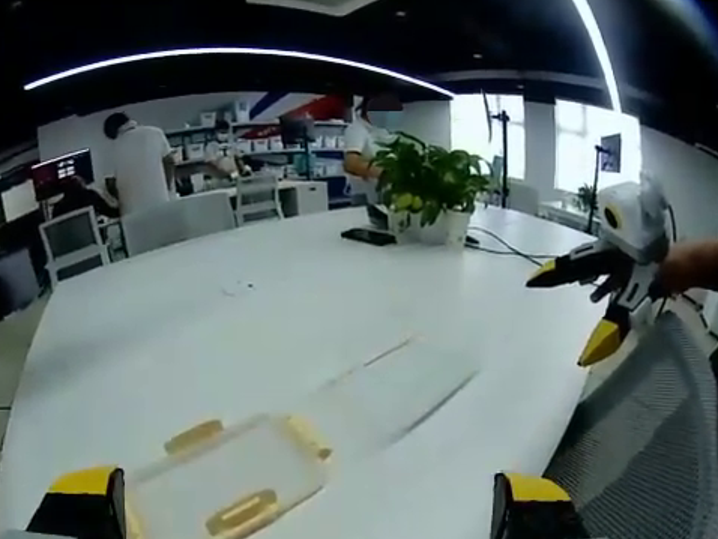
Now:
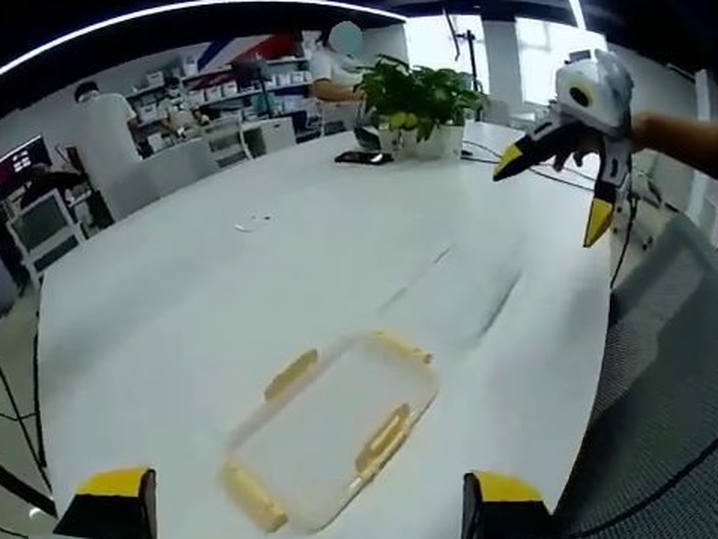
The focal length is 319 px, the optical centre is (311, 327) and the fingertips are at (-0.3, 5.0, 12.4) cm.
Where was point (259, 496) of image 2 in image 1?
[133, 526]
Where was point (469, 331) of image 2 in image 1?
[386, 431]
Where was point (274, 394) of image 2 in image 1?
[174, 449]
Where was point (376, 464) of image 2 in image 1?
[235, 533]
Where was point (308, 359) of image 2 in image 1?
[211, 427]
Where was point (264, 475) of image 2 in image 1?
[144, 512]
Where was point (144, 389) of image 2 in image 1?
[93, 416]
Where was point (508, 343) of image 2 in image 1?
[424, 450]
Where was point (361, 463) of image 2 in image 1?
[212, 527]
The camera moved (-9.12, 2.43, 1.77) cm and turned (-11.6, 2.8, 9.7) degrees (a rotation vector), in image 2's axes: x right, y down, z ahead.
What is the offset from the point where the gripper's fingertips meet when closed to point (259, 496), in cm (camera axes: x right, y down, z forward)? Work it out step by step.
Same point in image 1: (133, 526)
Lens distortion: too large to triangulate
Depth by eye ≈ 20.5 cm
Right of the camera ≈ -3.8 cm
Down from the camera ≈ 12.2 cm
From the fingertips = (right, down, depth) - fingertips = (-3.8, 12.2, 20.5) - (-0.3, 5.0, 12.4) = (-3.5, 7.2, 8.1) cm
Between the fingers? no
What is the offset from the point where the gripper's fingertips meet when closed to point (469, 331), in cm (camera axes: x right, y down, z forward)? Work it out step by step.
Same point in image 1: (386, 431)
Lens distortion: too large to triangulate
Depth by eye ≈ 29.8 cm
Right of the camera ≈ 16.2 cm
Down from the camera ≈ 0.3 cm
From the fingertips = (right, down, depth) - fingertips = (16.2, 0.3, 29.8) - (-0.3, 5.0, 12.4) = (16.5, -4.7, 17.4) cm
Between the fingers? no
